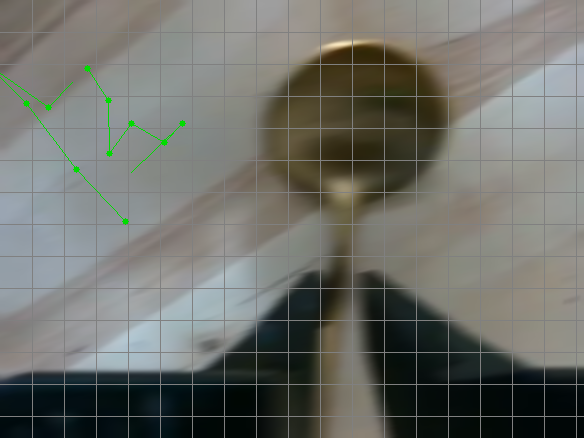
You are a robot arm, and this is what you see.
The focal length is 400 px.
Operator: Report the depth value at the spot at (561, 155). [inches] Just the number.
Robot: 3.4
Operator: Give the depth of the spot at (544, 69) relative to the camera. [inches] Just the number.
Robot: 3.2
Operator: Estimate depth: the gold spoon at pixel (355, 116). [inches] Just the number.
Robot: 3.2
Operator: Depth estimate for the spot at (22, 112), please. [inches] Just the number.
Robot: 3.5
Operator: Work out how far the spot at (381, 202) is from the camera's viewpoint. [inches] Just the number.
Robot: 3.6
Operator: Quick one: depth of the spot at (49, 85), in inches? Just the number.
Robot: 3.5
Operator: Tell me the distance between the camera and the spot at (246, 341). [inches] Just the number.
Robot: 2.6
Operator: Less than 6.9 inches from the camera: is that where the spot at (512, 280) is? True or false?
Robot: True
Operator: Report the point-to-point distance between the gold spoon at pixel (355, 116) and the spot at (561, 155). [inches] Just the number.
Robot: 1.9
